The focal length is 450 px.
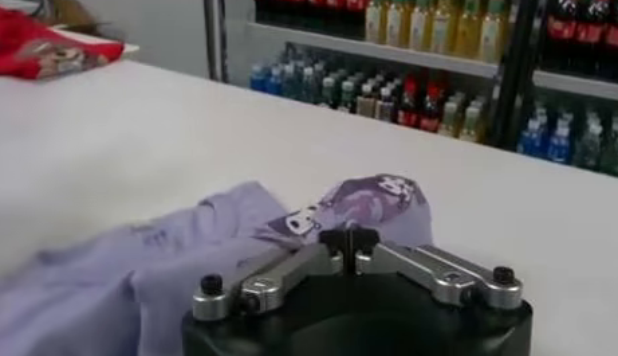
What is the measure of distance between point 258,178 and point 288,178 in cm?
3.3

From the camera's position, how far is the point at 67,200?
1.459 ft

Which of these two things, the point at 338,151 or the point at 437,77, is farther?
the point at 437,77

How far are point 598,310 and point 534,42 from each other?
969 mm

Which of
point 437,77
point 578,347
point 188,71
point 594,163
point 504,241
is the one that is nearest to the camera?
point 578,347

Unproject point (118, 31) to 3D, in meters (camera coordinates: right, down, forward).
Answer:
(-1.122, -0.871, 2.753)

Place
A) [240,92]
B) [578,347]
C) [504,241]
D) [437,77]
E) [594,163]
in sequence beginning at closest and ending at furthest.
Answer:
[578,347] < [504,241] < [240,92] < [594,163] < [437,77]

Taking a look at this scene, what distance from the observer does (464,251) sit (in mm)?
375

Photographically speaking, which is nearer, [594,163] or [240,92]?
[240,92]

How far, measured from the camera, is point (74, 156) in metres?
0.524

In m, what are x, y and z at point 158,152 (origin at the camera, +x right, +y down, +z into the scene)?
(-0.171, -0.030, 0.532)

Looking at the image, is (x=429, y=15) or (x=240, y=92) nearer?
(x=240, y=92)

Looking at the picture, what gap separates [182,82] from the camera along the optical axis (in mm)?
750

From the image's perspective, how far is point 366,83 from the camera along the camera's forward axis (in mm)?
1570

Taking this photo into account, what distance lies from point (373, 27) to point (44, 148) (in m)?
1.067

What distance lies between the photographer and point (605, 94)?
1097mm

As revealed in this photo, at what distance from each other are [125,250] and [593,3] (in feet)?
4.096

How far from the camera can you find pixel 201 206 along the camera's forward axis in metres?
0.418

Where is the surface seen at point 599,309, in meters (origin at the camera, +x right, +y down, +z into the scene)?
(0.219, 0.099, 0.313)

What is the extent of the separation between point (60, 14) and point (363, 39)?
2.264 metres

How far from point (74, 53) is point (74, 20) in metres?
2.337

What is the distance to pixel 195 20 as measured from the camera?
8.030 ft

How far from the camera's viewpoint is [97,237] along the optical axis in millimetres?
390
